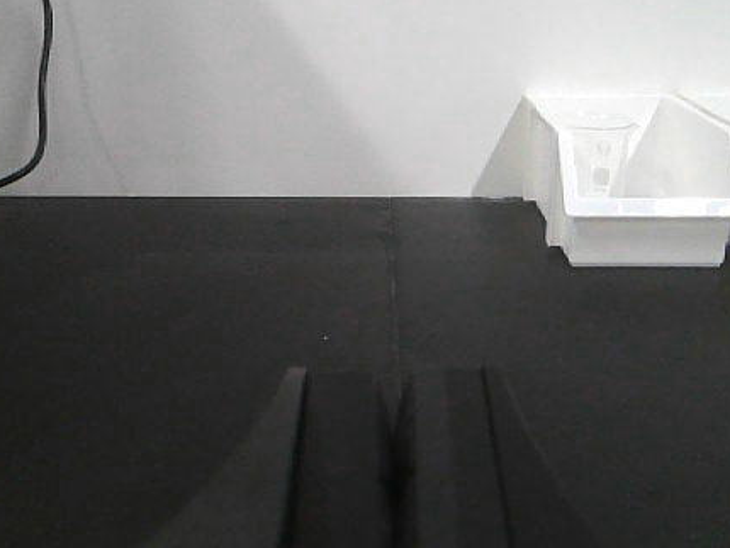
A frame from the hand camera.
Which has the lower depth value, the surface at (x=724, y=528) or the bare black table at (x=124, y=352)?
Between the surface at (x=724, y=528) and the bare black table at (x=124, y=352), the one more in the foreground is the surface at (x=724, y=528).
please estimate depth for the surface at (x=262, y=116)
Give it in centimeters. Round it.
The camera sees the surface at (x=262, y=116) at a depth of 87 cm.
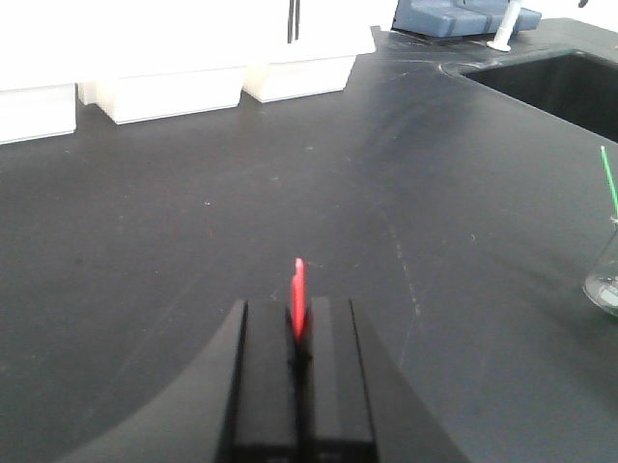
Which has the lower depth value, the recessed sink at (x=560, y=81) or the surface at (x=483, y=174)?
Between the recessed sink at (x=560, y=81) and the surface at (x=483, y=174), the one more in the foreground is the surface at (x=483, y=174).
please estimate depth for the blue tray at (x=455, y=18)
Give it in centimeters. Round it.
The camera sees the blue tray at (x=455, y=18) at a depth of 88 cm.
